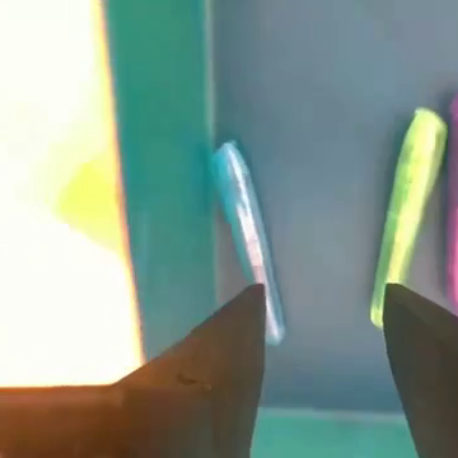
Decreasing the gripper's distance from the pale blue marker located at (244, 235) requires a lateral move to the left.
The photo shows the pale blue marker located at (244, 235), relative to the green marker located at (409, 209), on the left.
